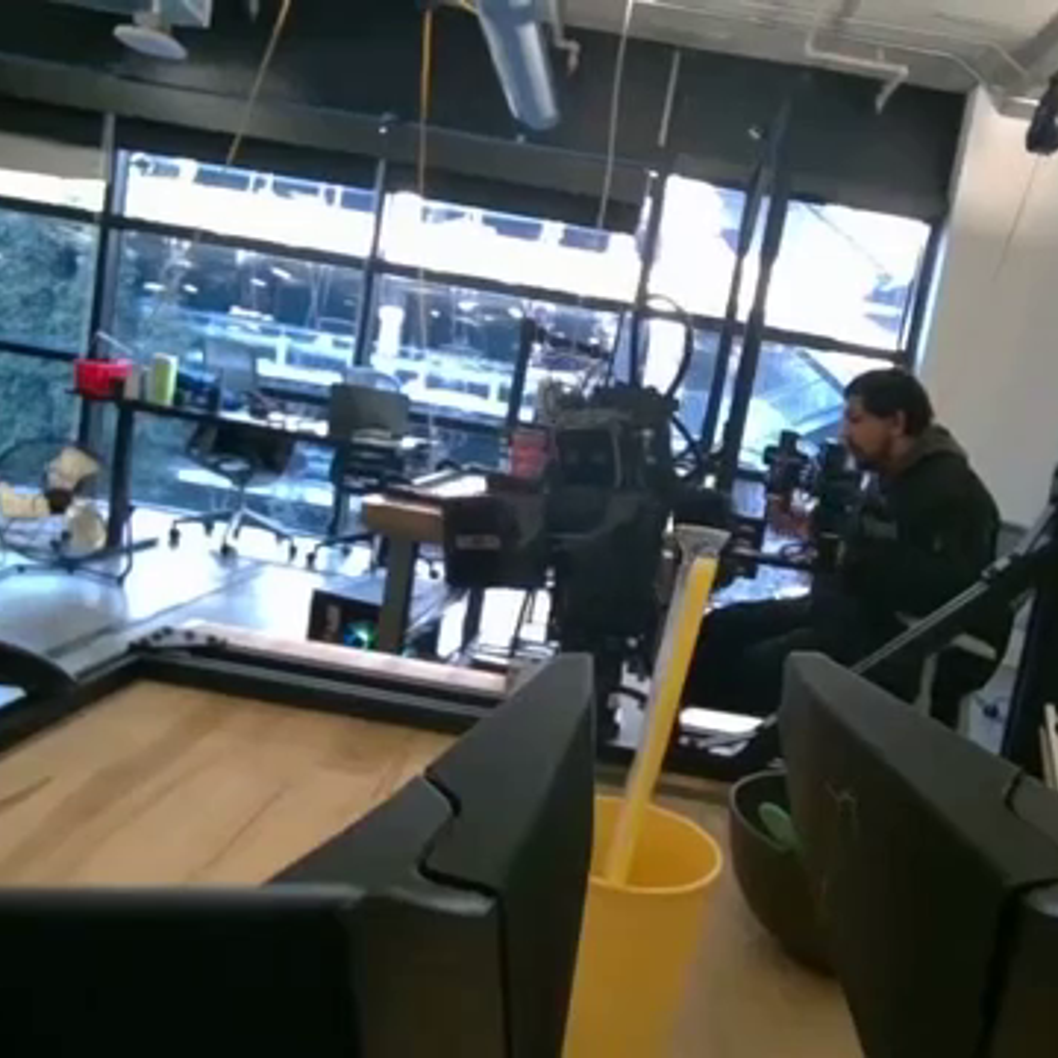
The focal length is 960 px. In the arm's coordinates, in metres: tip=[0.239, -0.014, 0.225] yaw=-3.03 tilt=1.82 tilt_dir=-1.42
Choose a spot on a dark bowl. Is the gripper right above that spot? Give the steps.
Dark bowl: pixel (774, 883)
Going straight down, the gripper lands: below the image
Offset right in the image: about 0.100 m
Offset up in the image: about 0.368 m
Image right, in the arm's axes = (cos(yaw), sin(yaw)) = (cos(-3.03), sin(-3.03)) = (-0.994, -0.111)
Image up, in the arm's axes = (-sin(yaw), cos(yaw)) = (0.111, -0.994)
Move = offset right * image right + offset up * image up = 0.100 * (-0.994, -0.111) + 0.368 * (0.111, -0.994) = (-0.059, -0.377) m
New position = tip + move = (0.239, -0.014) + (-0.059, -0.377) = (0.180, -0.391) m
Length of the move = sqrt((-0.059)^2 + (-0.377)^2) = 0.382 m
Lined up (within 0.02 m)? 0.382 >= 0.02, so no
